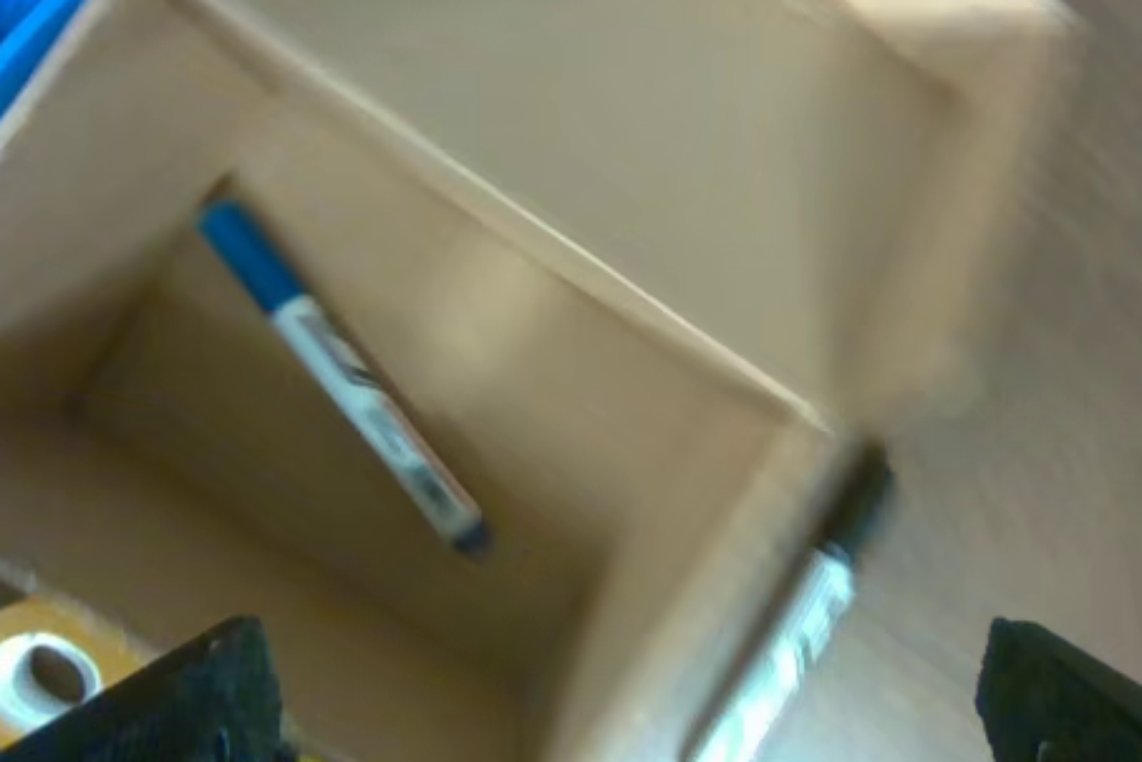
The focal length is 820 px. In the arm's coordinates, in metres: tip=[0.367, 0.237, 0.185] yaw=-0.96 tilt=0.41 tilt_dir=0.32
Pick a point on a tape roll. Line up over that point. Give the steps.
Tape roll: pixel (34, 662)
Where the gripper would land: (570, 438)
Offset right in the image: about -0.177 m
Offset up in the image: about -0.073 m
Image right, in the arm's axes = (cos(yaw), sin(yaw)) = (cos(-0.96), sin(-0.96)) = (0.574, -0.819)
Image up, in the arm's axes = (-sin(yaw), cos(yaw)) = (0.819, 0.574)
Move = offset right * image right + offset up * image up = -0.177 * (0.574, -0.819) + (-0.073) * (0.819, 0.574) = (-0.161, 0.103) m
Target = tip + move = (0.367, 0.237) + (-0.161, 0.103) = (0.206, 0.340) m
Distance to move = sqrt((-0.161)^2 + 0.103^2) = 0.191 m
Lined up to begin with (within 0.02 m)? 0.191 >= 0.02, so no
